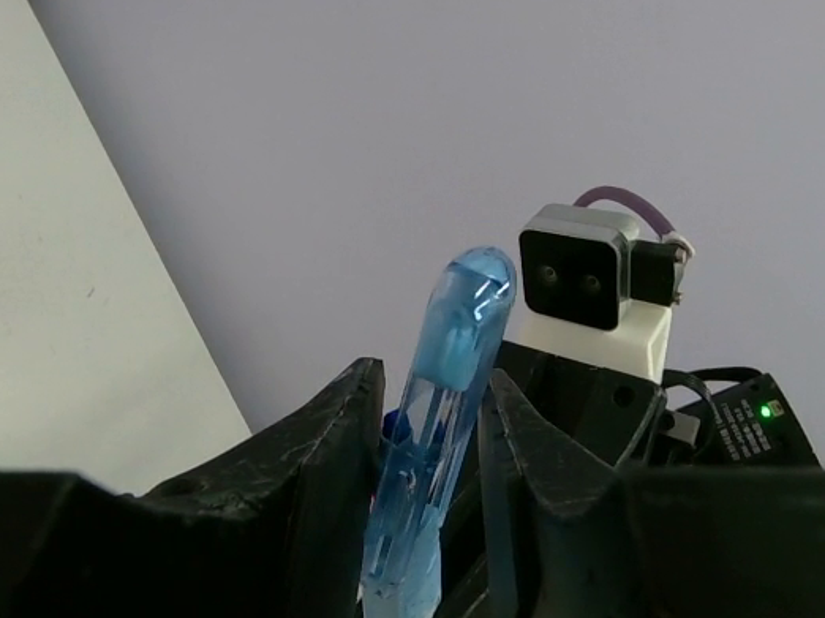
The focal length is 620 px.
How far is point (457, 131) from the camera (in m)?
0.668
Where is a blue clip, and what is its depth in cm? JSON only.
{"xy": [425, 437], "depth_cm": 12.7}
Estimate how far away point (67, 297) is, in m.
0.562
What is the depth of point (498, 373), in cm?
13.4
